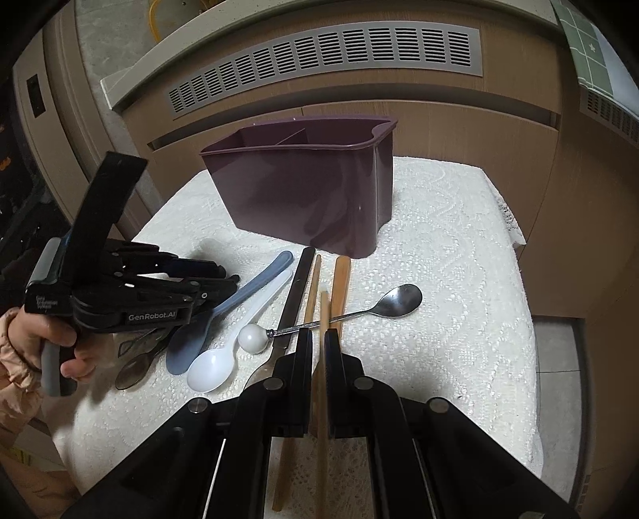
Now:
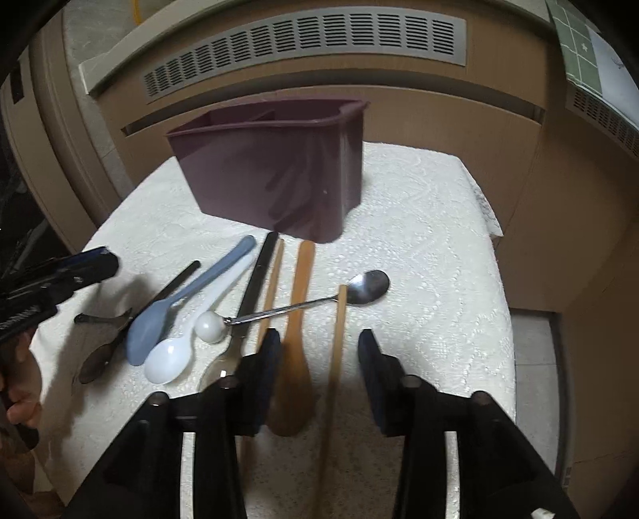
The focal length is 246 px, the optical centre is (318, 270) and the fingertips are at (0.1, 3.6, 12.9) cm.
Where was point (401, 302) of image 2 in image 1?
[432, 313]
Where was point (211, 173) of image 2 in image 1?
[247, 191]
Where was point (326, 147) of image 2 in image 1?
[361, 167]
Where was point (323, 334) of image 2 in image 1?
[361, 344]
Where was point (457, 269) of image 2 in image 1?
[482, 280]
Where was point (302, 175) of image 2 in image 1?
[335, 193]
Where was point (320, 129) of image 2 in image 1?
[355, 151]
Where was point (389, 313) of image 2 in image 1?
[421, 324]
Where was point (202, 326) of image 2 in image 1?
[245, 338]
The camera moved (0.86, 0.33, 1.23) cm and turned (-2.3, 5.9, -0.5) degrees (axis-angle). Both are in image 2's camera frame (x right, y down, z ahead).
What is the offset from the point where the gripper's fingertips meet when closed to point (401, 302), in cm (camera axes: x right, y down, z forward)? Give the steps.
Match in image 1: (432, 313)
Lens distortion: small
Without the rotation = (432, 313) rotated by (2.3, -5.9, 0.5) degrees = (402, 302)
Shift in x = 402 - 401 = 1 px, too small to triangulate
Estimated depth ~ 16.3 cm
Right of the camera ~ 5.8 cm
Down from the camera ~ 2.2 cm
Offset = (right, down, depth) - fingertips = (5.8, 2.2, 16.3) - (0.1, 3.6, 12.9) = (5.7, -1.4, 3.4) cm
Between the fingers? no
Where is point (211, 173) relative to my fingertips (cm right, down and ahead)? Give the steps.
Match in image 1: (247, 191)
Lens distortion: too large to triangulate
Estimated depth ~ 19.6 cm
Right of the camera ~ -9.7 cm
Down from the camera ~ -8.9 cm
Offset = (right, down, depth) - fingertips = (-9.7, -8.9, 19.6) - (0.1, 3.6, 12.9) = (-9.8, -12.5, 6.7) cm
Between the fingers? no
